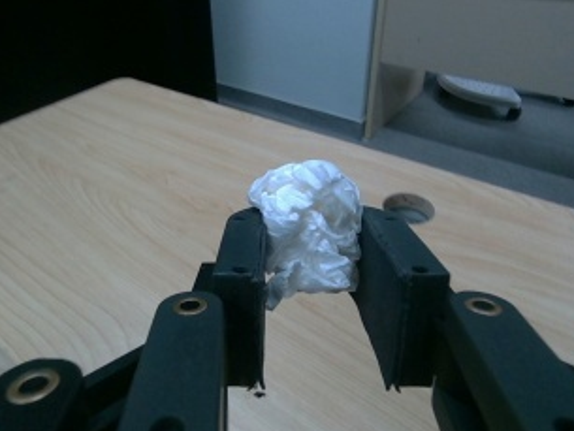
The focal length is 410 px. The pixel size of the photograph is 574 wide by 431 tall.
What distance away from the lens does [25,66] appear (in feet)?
4.47

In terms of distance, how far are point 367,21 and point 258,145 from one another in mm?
1124

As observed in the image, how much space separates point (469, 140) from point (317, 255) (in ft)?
5.62

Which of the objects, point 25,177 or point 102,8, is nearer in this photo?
point 25,177

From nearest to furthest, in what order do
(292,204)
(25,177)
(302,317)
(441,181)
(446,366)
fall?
(446,366) < (292,204) < (302,317) < (441,181) < (25,177)

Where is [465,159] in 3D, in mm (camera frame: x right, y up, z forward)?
(660, 209, 1525)

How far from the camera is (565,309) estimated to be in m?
0.30

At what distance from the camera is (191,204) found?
0.41 meters

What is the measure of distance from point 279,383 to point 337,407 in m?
0.04

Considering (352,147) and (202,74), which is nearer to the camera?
(352,147)

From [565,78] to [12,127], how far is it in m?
1.39

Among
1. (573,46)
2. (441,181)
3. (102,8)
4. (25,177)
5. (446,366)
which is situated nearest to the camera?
(446,366)

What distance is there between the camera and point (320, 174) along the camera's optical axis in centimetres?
10.1

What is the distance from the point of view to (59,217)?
0.40 m

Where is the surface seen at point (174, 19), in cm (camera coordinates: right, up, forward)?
(-41.7, 72.2, 149.0)

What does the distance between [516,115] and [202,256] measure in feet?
5.90

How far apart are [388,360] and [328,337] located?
0.22 meters

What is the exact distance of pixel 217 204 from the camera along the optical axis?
413 mm

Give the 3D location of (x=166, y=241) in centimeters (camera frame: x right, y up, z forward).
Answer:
(-11.0, -2.4, 37.2)

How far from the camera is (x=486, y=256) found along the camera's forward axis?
13.66 inches

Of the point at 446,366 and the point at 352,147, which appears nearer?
the point at 446,366

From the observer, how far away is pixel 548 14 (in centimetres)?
113.9

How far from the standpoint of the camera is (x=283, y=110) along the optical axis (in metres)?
1.83
